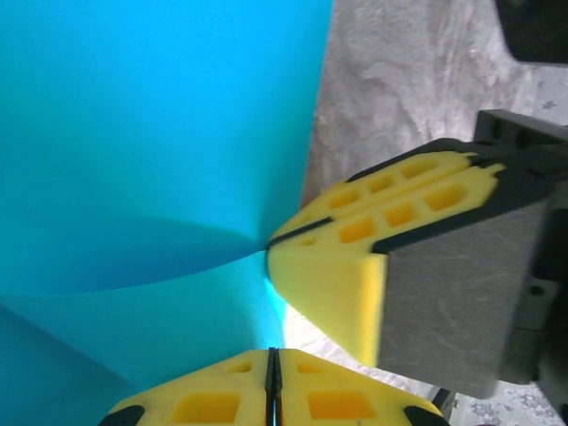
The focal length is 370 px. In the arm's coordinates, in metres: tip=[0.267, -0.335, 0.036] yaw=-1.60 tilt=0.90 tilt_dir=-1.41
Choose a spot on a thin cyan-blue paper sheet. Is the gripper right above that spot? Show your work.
Thin cyan-blue paper sheet: at (136, 132)
Going straight down, the gripper lands at: (224, 342)
Gap right in the image ~ -0.020 m
Gap up in the image ~ 0.057 m
Image right, in the arm's axes = (cos(yaw), sin(yaw)) = (cos(-1.60), sin(-1.60)) = (-0.029, -1.000)
Image up, in the arm's axes = (-sin(yaw), cos(yaw)) = (1.000, -0.029)
Move = gap right * image right + gap up * image up = -0.020 * (-0.029, -1.000) + 0.057 * (1.000, -0.029) = (0.058, 0.018) m
Goal = tip + move = (0.267, -0.335) + (0.058, 0.018) = (0.325, -0.317) m
Distance to move = sqrt(0.058**2 + 0.018**2) = 0.061 m
Lined up (within 0.02 m)? 0.061 >= 0.02, so no
